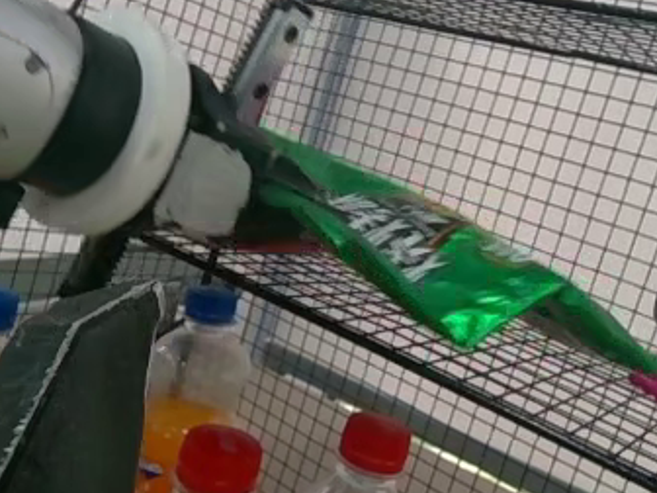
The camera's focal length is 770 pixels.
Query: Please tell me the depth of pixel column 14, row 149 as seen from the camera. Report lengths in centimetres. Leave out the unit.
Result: 20.9
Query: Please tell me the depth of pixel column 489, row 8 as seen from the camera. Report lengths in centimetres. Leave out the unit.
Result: 30.0
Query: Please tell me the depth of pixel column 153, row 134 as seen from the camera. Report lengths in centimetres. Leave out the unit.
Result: 22.5
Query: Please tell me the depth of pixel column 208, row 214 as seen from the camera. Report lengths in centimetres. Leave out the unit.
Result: 26.0
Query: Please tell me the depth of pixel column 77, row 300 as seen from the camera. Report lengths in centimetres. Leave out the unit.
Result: 9.0
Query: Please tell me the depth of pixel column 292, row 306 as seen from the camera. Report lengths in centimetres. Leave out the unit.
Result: 27.6
